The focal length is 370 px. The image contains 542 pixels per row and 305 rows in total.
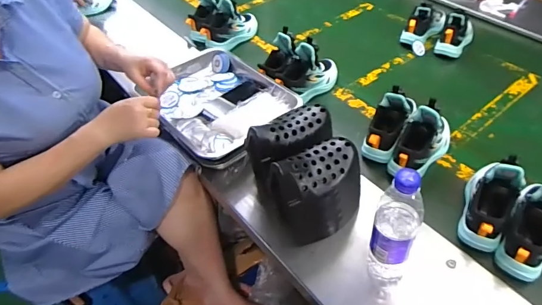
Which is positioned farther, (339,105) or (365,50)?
(365,50)

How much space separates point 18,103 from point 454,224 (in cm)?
78.1

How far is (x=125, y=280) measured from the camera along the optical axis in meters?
1.13

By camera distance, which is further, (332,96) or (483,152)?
(332,96)

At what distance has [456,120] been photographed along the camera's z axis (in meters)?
0.88

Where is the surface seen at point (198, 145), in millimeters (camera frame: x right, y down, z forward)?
(-139, -15, 765)

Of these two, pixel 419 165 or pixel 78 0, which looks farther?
pixel 78 0

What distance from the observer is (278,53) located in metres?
0.97

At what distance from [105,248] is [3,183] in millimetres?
284

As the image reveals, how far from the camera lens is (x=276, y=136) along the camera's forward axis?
61.9 cm

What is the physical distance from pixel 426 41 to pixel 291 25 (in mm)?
435

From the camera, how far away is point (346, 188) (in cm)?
63.1

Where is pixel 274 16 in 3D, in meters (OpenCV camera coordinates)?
(0.016, -0.462, 1.278)

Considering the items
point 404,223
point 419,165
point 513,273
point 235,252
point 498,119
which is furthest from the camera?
point 235,252

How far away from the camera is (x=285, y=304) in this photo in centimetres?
102.1

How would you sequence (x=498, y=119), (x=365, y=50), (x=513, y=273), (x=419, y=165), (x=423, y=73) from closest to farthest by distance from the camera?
(x=513, y=273) < (x=419, y=165) < (x=498, y=119) < (x=423, y=73) < (x=365, y=50)

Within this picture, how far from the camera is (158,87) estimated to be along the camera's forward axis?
72.9 cm

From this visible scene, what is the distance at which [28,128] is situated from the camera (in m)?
0.69

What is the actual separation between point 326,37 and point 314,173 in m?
0.72

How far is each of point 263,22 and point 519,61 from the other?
85.9 centimetres

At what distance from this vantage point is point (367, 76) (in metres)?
0.99

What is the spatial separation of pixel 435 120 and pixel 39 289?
920mm

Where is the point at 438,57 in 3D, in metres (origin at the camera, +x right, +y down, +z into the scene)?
(0.489, -0.278, 1.039)
